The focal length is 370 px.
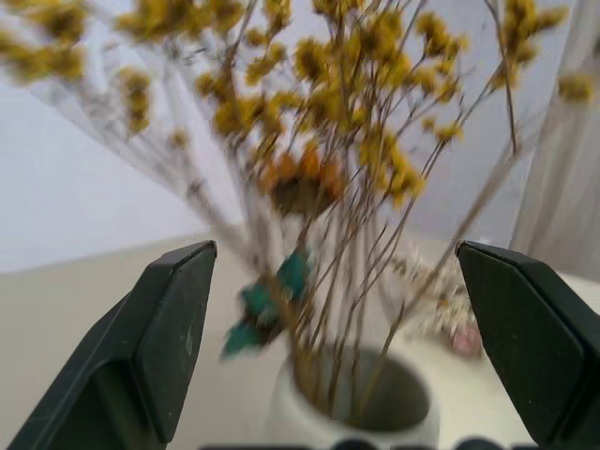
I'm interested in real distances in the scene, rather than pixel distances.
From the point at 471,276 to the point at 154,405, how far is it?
8.3 cm

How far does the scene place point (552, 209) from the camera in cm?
113.4

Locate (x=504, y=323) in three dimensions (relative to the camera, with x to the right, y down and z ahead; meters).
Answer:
(0.046, 0.022, 0.083)

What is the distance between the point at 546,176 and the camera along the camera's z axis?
1102 mm

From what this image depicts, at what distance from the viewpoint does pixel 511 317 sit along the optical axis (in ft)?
0.26

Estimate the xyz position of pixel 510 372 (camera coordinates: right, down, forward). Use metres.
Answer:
(0.046, 0.032, 0.080)

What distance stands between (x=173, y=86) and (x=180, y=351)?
21.68 inches

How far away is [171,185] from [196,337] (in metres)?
0.54

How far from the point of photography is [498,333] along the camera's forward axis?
0.09 metres

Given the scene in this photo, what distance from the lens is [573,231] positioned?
112.1cm

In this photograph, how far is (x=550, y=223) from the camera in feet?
3.77

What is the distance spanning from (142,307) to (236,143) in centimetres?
12.2

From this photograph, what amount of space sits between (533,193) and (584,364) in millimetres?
1266

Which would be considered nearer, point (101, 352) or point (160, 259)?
point (101, 352)

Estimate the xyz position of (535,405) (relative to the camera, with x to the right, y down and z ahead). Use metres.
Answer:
(0.047, 0.035, 0.072)

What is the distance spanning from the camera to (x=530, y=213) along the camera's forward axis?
1.15 metres

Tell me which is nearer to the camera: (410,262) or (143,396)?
(143,396)

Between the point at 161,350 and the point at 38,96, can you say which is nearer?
the point at 161,350

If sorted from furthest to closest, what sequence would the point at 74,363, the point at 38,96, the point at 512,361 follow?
the point at 38,96, the point at 512,361, the point at 74,363

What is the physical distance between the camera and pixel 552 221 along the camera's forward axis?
3.755 feet

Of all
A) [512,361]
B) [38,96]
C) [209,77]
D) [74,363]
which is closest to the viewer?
[74,363]

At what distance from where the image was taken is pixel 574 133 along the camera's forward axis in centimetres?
102.4
